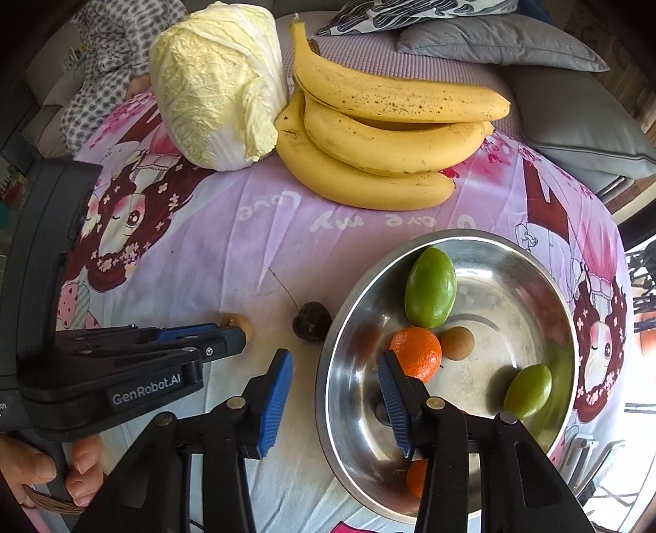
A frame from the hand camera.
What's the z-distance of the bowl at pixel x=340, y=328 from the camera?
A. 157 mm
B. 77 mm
A
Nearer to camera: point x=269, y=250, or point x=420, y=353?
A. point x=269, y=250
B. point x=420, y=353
B
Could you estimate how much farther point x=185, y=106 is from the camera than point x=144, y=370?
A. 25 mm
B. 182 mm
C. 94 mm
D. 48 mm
D
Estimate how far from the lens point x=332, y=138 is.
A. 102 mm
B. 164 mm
B
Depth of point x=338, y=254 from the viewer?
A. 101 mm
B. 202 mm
B
